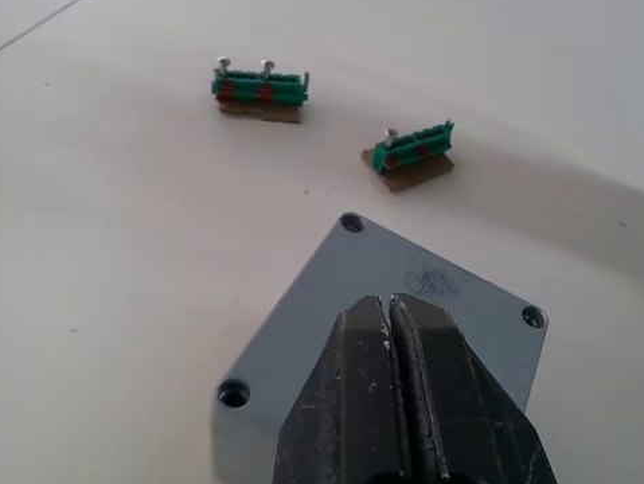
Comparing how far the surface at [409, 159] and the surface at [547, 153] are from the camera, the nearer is the surface at [409, 159].
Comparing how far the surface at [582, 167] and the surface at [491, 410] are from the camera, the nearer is the surface at [491, 410].
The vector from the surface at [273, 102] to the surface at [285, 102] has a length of 6 mm.
